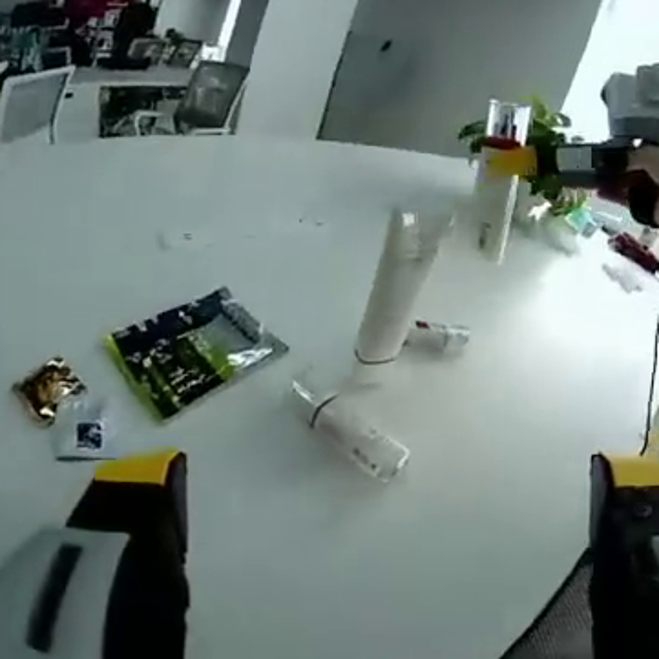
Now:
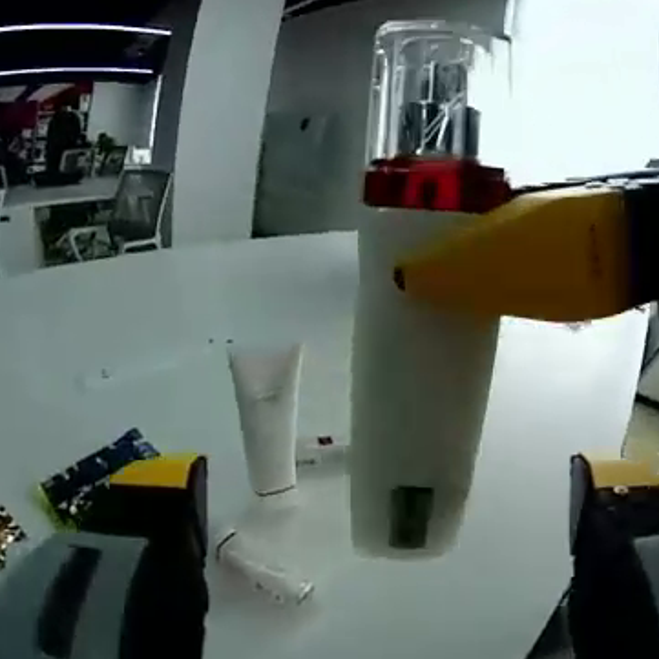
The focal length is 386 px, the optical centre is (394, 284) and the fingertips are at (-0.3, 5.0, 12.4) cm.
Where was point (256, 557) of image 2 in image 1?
[358, 421]
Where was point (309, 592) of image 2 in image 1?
[403, 465]
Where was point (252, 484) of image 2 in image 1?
[357, 350]
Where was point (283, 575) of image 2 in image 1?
[383, 443]
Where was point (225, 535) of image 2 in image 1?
[323, 400]
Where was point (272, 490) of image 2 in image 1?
[376, 359]
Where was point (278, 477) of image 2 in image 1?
[384, 347]
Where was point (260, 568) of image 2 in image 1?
[361, 432]
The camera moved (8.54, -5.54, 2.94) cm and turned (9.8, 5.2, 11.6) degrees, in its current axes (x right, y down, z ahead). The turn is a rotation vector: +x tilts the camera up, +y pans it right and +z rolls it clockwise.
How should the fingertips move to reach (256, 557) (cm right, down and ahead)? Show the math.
Match in image 1: (358, 421)
Lens distortion: too large to triangulate
Estimated depth ≈ 25.1 cm
Right of the camera ≈ -11.7 cm
Down from the camera ≈ 23.1 cm
Offset = (right, down, depth) - fingertips = (-11.7, 23.1, 25.1) - (-0.3, 5.0, 12.4) = (-11.4, 18.1, 12.7) cm
If I closed now, would that point be between the fingertips? no
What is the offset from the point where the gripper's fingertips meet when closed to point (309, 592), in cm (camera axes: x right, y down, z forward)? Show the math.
Match in image 1: (403, 465)
Lens distortion: too large to triangulate
Estimated depth ≈ 22.8 cm
Right of the camera ≈ -6.7 cm
Down from the camera ≈ 24.4 cm
Offset = (right, down, depth) - fingertips = (-6.7, 24.4, 22.8) - (-0.3, 5.0, 12.4) = (-6.4, 19.4, 10.4) cm
If I closed now, would that point be between the fingertips? no
